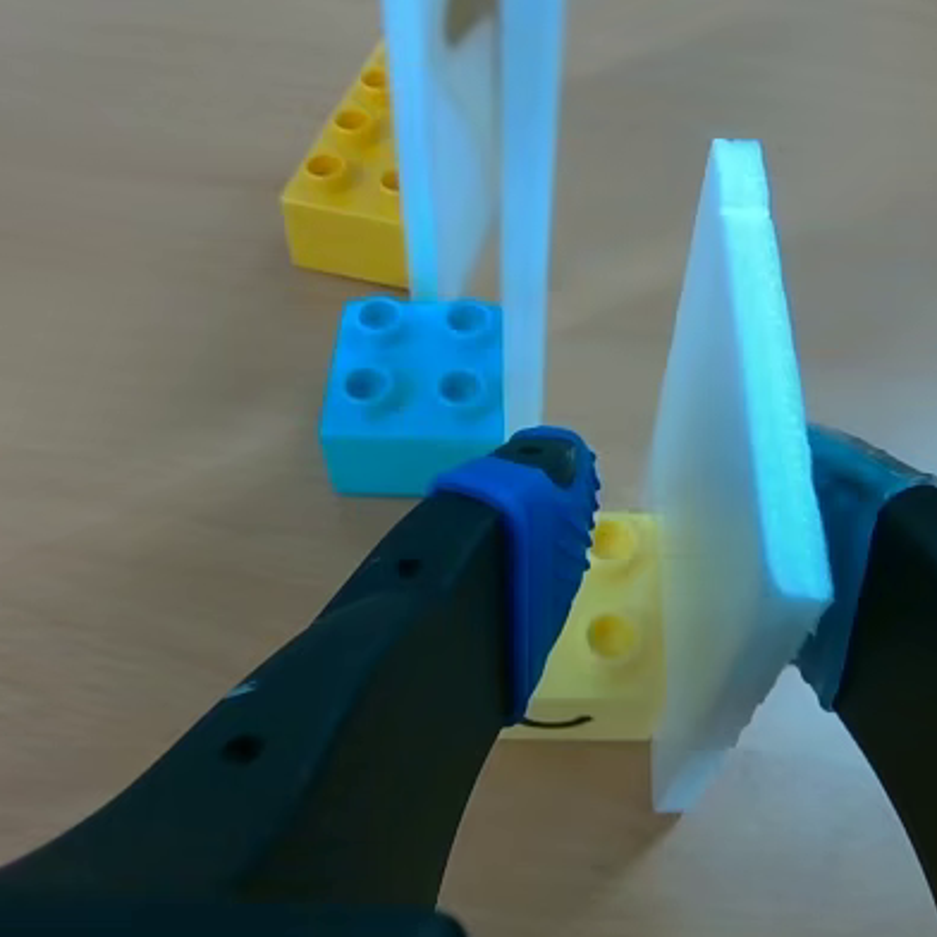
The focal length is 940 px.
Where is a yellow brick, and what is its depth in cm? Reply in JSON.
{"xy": [603, 680], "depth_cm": 13.8}
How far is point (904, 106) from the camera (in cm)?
25.8
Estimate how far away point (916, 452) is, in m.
0.188
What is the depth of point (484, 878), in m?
0.134
